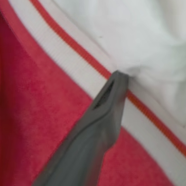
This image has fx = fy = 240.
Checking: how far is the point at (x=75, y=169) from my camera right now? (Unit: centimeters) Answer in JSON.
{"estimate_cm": 7.2}
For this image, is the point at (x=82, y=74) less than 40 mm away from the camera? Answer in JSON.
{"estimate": false}
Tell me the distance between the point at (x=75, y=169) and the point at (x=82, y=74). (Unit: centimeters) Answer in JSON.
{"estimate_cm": 4.4}
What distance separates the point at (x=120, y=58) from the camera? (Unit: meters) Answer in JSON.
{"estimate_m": 0.093}
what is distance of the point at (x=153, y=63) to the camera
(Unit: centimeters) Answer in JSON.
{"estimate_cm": 8.3}
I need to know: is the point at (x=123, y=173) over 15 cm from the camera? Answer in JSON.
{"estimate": false}
